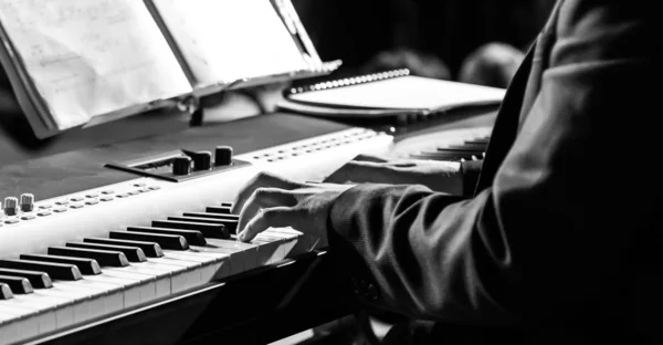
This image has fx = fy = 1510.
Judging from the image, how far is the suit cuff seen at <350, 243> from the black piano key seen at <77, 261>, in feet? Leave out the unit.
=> 0.9
